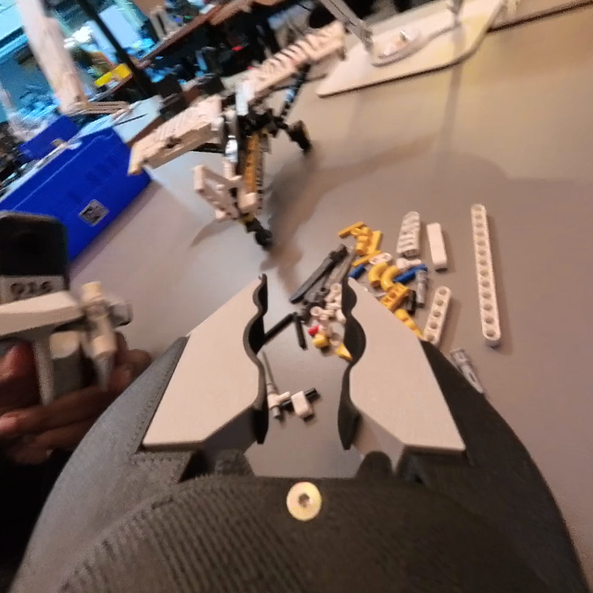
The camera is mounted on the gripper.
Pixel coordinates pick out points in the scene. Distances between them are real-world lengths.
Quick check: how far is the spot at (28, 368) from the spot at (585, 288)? 304 millimetres.
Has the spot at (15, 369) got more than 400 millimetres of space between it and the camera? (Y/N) N.
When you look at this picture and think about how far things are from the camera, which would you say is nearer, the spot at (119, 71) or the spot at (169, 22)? The spot at (169, 22).
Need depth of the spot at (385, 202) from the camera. 250 millimetres.
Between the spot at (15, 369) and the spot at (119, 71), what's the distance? 4712 millimetres.
